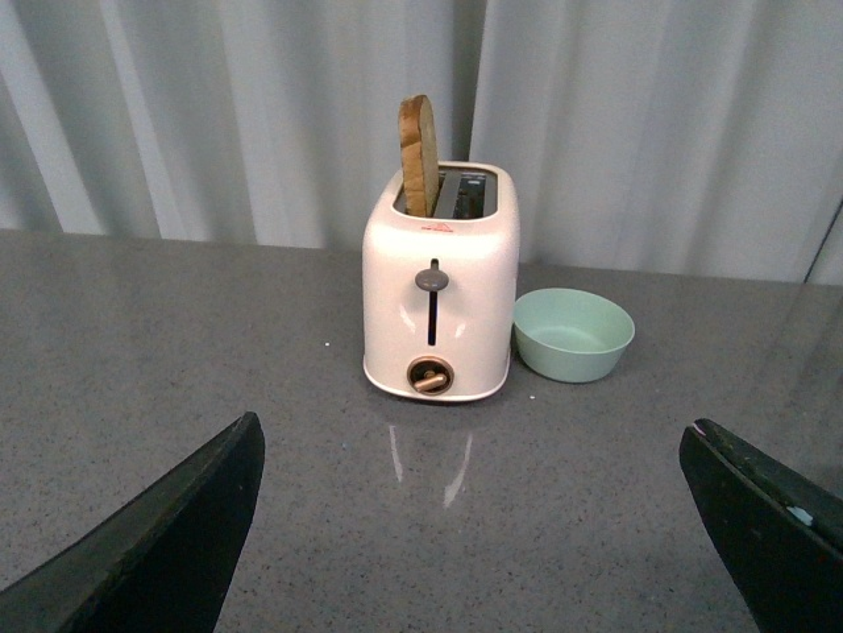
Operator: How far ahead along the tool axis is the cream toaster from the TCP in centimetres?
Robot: 26.6
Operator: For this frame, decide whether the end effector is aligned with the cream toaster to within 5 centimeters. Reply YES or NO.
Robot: NO
